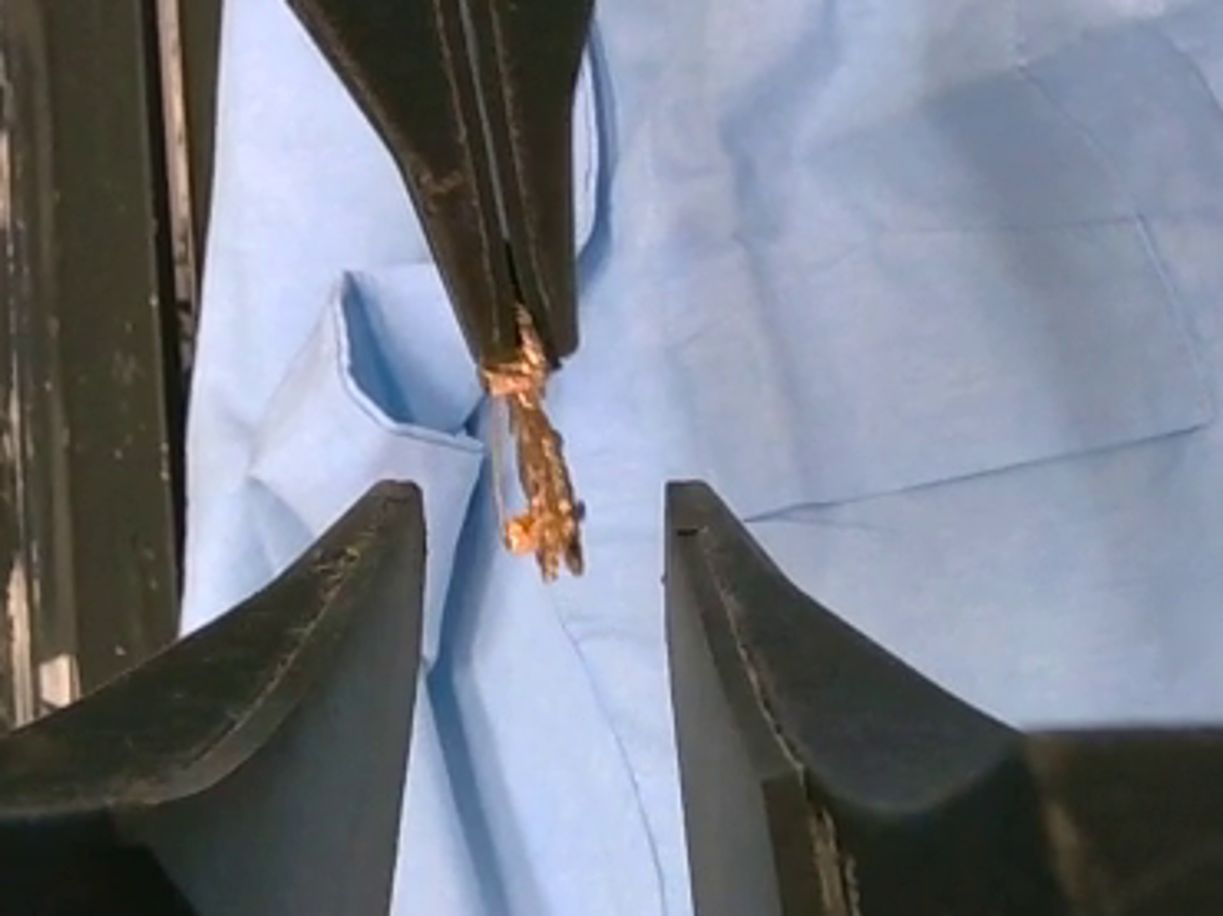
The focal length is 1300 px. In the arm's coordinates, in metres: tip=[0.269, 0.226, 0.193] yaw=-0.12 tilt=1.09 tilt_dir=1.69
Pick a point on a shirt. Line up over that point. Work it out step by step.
Shirt: pixel (1108, 90)
Going straight down, the gripper lands at: (865, 540)
Gap right in the image ≈ 0.061 m
Gap up in the image ≈ 0.085 m
Image right, in the arm's axes = (cos(yaw), sin(yaw)) = (cos(-0.12), sin(-0.12)) = (0.993, -0.120)
Image up, in the arm's axes = (-sin(yaw), cos(yaw)) = (0.120, 0.993)
Move = gap right * image right + gap up * image up = 0.061 * (0.993, -0.120) + 0.085 * (0.120, 0.993) = (0.071, 0.077) m
Goal = tip + move = (0.269, 0.226) + (0.071, 0.077) = (0.340, 0.303) m
Length of the move = sqrt(0.071^2 + 0.077^2) = 0.105 m
Lined up before the move (within 0.02 m)? 0.105 >= 0.02, so no
